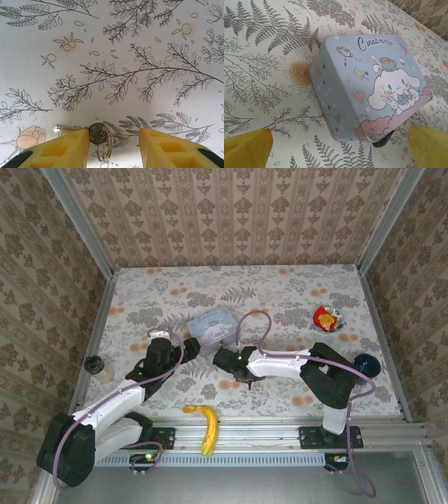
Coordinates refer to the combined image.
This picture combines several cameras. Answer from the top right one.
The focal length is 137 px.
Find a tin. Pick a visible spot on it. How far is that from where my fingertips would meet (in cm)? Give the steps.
Where the fingertips would meet: pixel (339, 134), depth ~ 9.4 cm
Tin: pixel (371, 87), depth ~ 16.3 cm
Ahead = object depth - fingertip depth = 16.3 - 9.4 = 6.9 cm
Right of the fingertips ~ 3.9 cm
Down from the fingertips ~ -3.0 cm
Distance = sqrt(ahead**2 + right**2 + down**2) = sqrt(6.9**2 + 3.9**2 + (-3.0)**2) = 8.5 cm
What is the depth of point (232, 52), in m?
0.171
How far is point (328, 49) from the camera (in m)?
0.152
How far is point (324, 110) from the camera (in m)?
0.193
